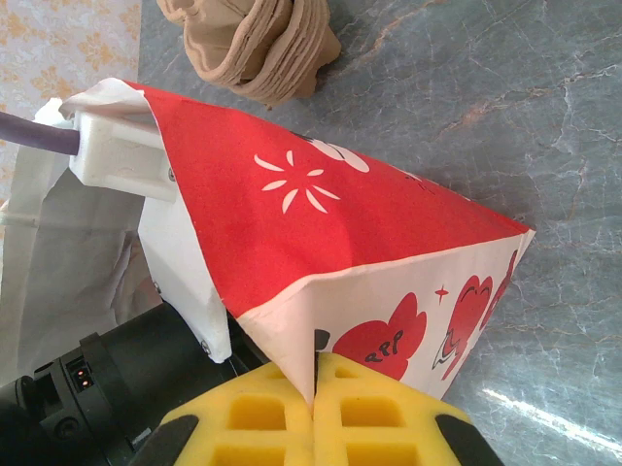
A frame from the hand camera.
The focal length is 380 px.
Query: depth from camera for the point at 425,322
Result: Depth: 13.2 cm.
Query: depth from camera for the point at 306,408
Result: Depth: 6.6 cm.
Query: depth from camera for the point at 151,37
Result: Depth: 58.1 cm.
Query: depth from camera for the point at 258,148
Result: Depth: 9.8 cm.
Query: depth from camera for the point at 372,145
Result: Depth: 34.5 cm.
